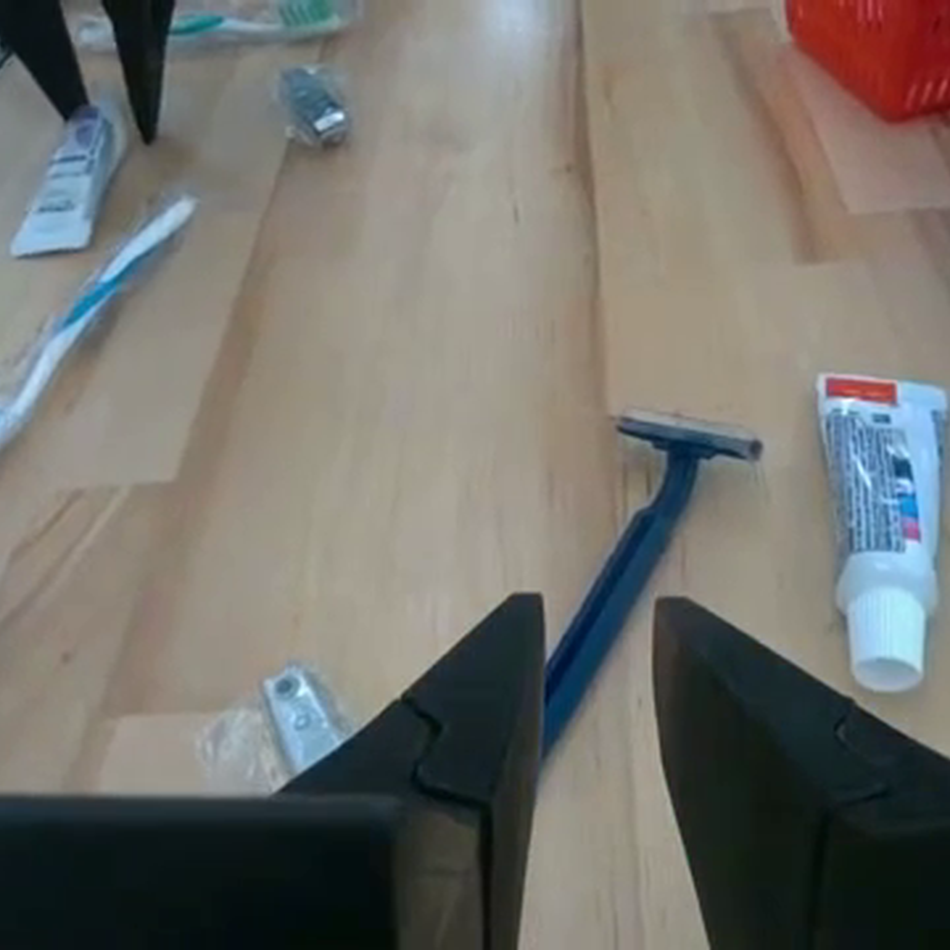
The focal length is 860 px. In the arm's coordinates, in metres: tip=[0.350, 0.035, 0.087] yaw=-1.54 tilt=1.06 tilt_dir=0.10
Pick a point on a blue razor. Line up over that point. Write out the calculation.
Blue razor: at (616, 571)
Spot straight below the gripper: (640, 863)
Gap right in the picture ~ -0.001 m
Gap up in the picture ~ 0.073 m
Picture right, in the arm's axes = (cos(yaw), sin(yaw)) = (cos(-1.54), sin(-1.54)) = (0.031, -1.000)
Picture up, in the arm's axes = (-sin(yaw), cos(yaw)) = (1.000, 0.031)
Move = gap right * picture right + gap up * picture up = -0.001 * (0.031, -1.000) + 0.073 * (1.000, 0.031) = (0.073, 0.003) m
New position = tip + move = (0.350, 0.035) + (0.073, 0.003) = (0.423, 0.038) m
Distance to move = sqrt(0.073**2 + 0.003**2) = 0.073 m
Already lined up (within 0.02 m)? 0.073 >= 0.02, so no
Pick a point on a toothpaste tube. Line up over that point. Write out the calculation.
Toothpaste tube: at (874, 502)
Spot straight below the gripper: (640, 863)
Gap right in the picture ~ 0.065 m
Gap up in the picture ~ 0.079 m
Picture right, in the arm's axes = (cos(yaw), sin(yaw)) = (cos(-1.54), sin(-1.54)) = (0.031, -1.000)
Picture up, in the arm's axes = (-sin(yaw), cos(yaw)) = (1.000, 0.031)
Move = gap right * picture right + gap up * picture up = 0.065 * (0.031, -1.000) + 0.079 * (1.000, 0.031) = (0.081, -0.063) m
New position = tip + move = (0.350, 0.035) + (0.081, -0.063) = (0.431, -0.028) m
Distance to move = sqrt(0.081**2 + (-0.063)**2) = 0.103 m
Already lined up (within 0.02 m)? 0.103 >= 0.02, so no
